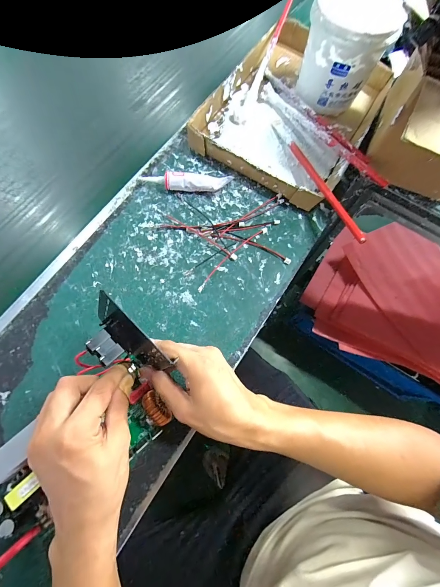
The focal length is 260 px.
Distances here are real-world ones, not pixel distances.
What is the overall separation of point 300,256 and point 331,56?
0.293 m

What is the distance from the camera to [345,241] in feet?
2.881

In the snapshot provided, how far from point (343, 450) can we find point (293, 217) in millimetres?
304

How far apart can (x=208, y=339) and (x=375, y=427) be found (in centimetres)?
20.9

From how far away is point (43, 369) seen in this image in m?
0.326

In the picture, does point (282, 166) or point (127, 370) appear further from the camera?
point (282, 166)

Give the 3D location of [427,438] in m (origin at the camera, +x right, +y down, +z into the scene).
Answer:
(0.218, 0.152, 0.276)

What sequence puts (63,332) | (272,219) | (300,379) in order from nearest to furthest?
(63,332)
(272,219)
(300,379)

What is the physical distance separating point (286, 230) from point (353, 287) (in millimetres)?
591

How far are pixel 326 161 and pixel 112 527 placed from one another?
529 mm

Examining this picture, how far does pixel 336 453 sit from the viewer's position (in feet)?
0.846

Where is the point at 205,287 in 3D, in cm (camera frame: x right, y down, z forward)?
(-2.0, -0.8, 35.9)

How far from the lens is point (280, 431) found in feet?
0.821

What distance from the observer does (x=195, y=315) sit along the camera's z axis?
350 mm

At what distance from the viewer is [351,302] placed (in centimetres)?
83.9

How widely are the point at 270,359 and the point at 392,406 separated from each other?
49.7cm

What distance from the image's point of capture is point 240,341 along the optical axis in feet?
1.123

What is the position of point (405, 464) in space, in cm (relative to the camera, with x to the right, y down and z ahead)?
(18.5, 17.0, 26.2)

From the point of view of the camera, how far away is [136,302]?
35.2 cm

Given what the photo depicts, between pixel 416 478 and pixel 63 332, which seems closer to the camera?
pixel 416 478

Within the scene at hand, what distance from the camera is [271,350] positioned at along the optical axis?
105.4 centimetres

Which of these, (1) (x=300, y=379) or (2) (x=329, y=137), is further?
(1) (x=300, y=379)

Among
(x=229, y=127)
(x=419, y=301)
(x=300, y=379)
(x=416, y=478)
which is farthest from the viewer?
(x=300, y=379)
